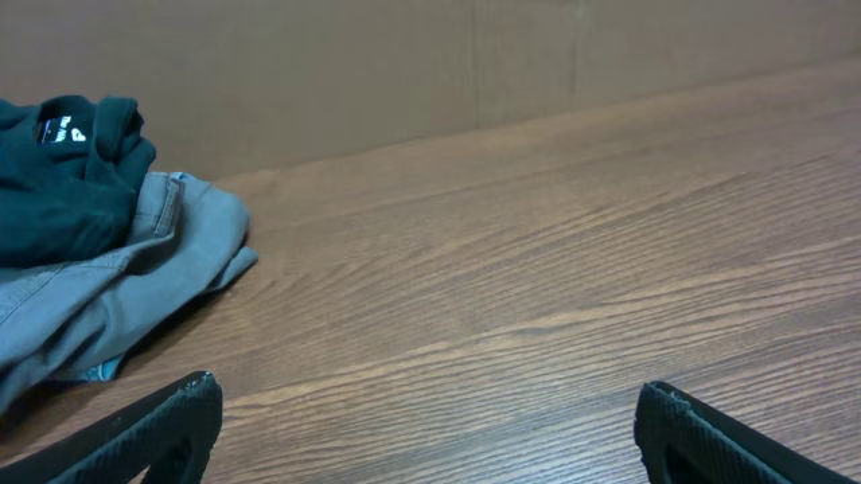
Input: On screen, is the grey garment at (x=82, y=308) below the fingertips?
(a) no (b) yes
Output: a
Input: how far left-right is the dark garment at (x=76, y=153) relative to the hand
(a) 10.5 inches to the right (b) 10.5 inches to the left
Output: b
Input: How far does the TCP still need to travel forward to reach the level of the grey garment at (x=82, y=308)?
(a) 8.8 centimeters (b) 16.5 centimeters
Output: b
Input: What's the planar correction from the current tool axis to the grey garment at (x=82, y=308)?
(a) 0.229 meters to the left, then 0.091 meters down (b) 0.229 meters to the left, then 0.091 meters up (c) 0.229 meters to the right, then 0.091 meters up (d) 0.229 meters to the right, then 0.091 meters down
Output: a
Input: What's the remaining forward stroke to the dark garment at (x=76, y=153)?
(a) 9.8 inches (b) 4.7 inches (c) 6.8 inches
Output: a
